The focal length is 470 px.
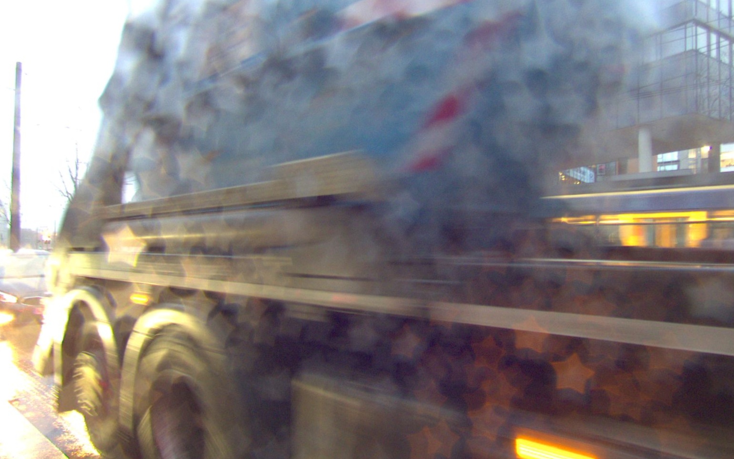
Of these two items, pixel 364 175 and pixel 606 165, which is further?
pixel 364 175

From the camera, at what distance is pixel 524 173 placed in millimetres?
3233

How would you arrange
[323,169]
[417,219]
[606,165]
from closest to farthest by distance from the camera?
[606,165] < [323,169] < [417,219]

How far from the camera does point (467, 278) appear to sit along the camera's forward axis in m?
2.89

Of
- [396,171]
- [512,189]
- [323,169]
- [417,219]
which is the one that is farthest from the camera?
[512,189]

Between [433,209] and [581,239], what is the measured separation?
2.28 ft

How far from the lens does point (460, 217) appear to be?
2.75 metres

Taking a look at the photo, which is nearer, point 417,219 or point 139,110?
point 417,219

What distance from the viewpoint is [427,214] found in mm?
2661

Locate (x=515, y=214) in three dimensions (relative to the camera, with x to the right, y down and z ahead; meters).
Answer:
(1.11, -0.11, 3.56)

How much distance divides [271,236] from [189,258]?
1.17 meters

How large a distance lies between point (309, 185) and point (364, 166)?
10.4 inches

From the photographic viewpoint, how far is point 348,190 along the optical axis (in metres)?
2.06

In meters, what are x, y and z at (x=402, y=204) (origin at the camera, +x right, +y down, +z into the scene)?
(0.18, -0.13, 2.44)

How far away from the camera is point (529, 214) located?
3.54 meters

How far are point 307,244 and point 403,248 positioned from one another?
2.38 feet

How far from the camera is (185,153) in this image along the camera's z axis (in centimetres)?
304

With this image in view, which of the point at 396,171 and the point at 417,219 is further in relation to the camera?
the point at 417,219

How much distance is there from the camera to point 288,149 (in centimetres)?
236

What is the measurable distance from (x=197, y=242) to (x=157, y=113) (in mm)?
1355

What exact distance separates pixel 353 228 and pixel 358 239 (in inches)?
6.5

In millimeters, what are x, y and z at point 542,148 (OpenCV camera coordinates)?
(1183, -528, 3213)

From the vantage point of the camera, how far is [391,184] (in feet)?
7.46
